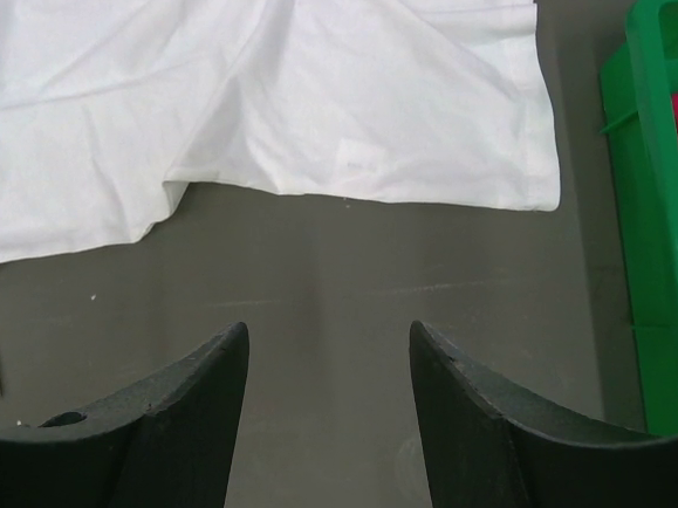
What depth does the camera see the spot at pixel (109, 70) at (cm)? The camera is 29.5 centimetres from the spot at pixel (109, 70).
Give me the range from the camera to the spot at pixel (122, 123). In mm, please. Estimated at 293 millimetres.
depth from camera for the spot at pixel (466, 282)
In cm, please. Its depth is about 29.1 centimetres.
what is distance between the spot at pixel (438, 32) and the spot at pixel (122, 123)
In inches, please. Just about 8.4 inches.
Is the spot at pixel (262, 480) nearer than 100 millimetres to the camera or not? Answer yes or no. No.
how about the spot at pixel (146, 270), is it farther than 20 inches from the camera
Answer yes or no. No.
